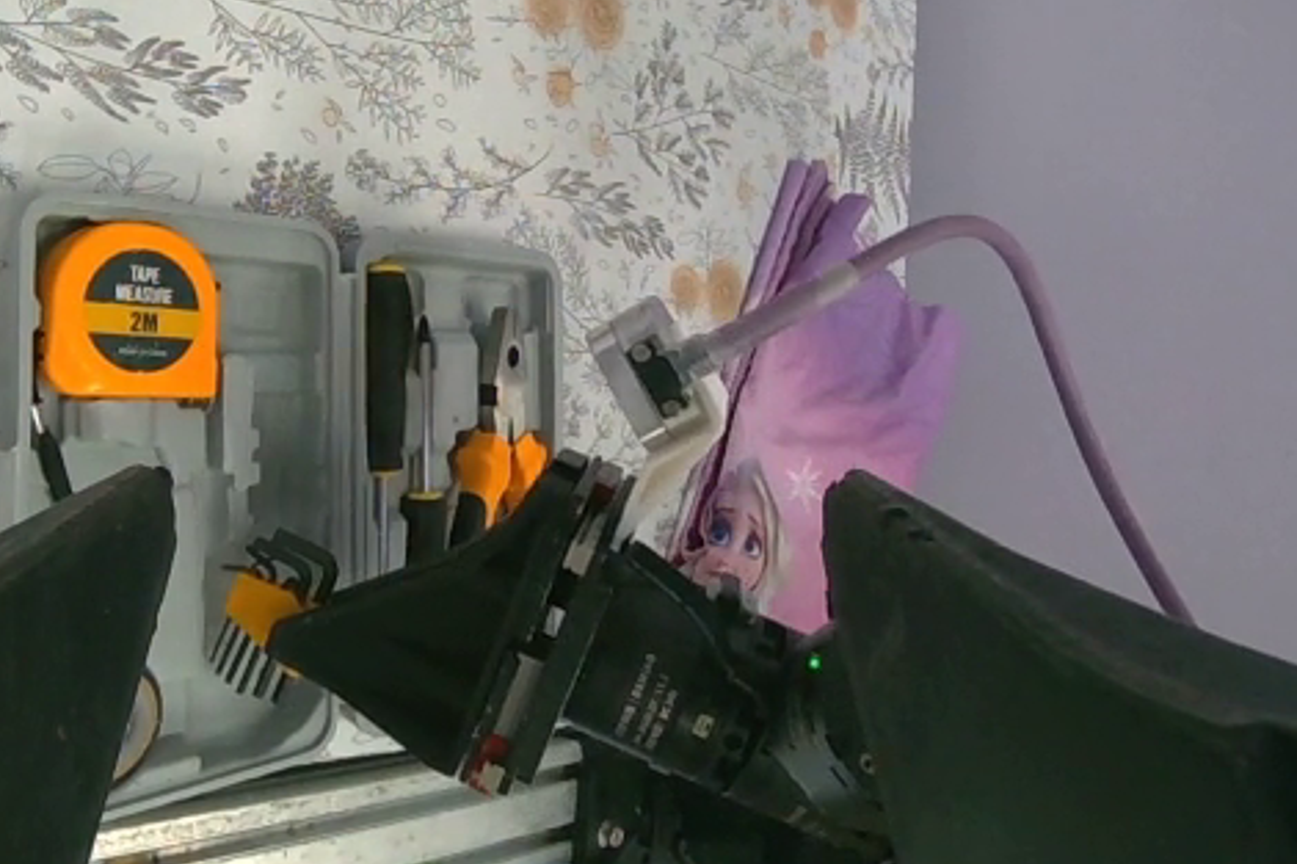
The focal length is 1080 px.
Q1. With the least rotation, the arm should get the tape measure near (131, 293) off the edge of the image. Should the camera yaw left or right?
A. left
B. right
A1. B.

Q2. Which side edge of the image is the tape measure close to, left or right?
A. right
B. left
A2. B.

